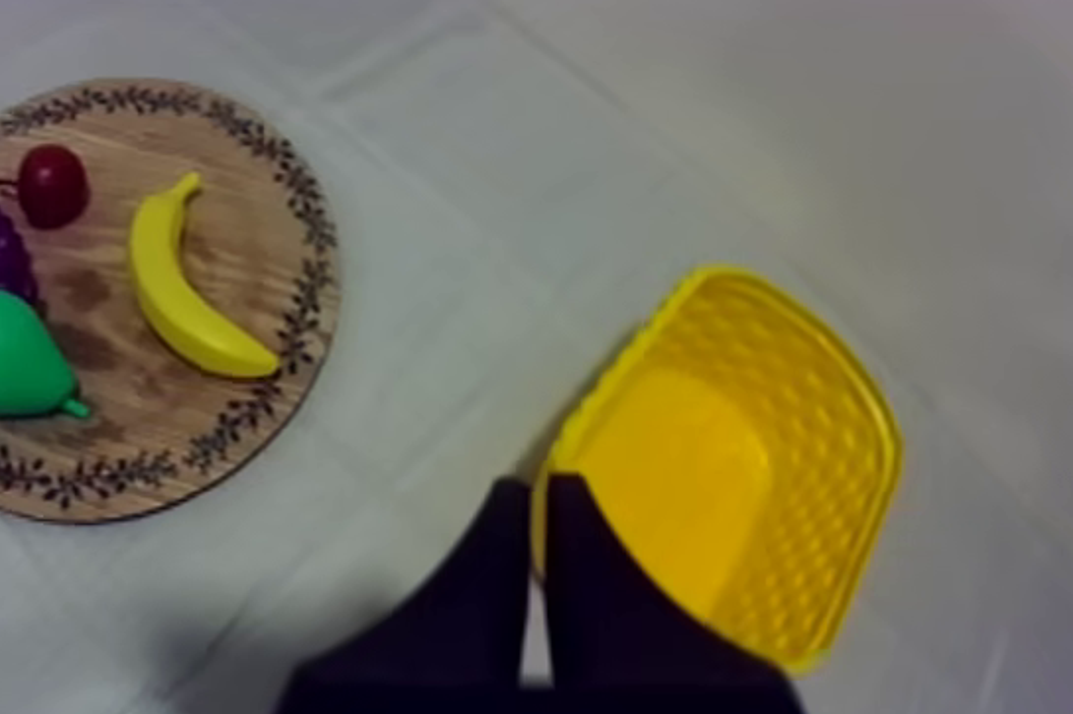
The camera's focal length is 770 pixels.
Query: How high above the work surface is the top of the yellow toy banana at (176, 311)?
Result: 0.036 m
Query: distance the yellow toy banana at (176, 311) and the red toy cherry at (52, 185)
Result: 0.123 m
